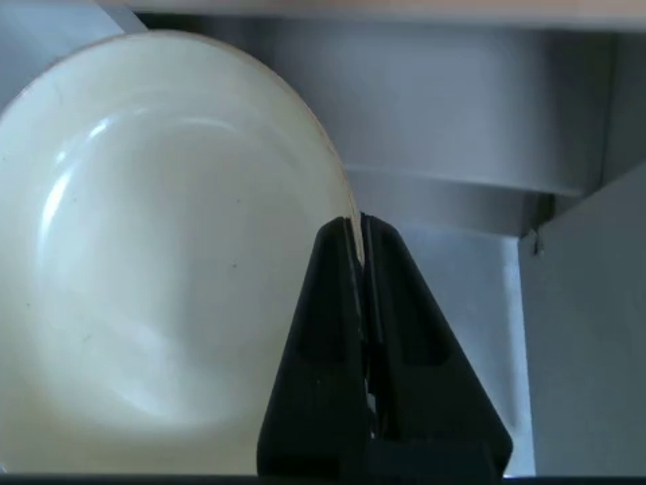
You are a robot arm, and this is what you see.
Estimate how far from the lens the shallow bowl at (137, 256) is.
16.1 centimeters
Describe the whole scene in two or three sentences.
A black two-fingered gripper is at the rim of a glossy, cream-colored round dish. Behind and to the right are plain grey surfaces that look like panels or the inside of a cabinet or drawer. A blurry, tan-colored edge runs along the top of the view.
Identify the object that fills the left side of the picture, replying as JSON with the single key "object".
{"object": "cream-colored plate or shallow bowl"}
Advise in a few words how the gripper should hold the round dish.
Pinch it firmly by the rim.
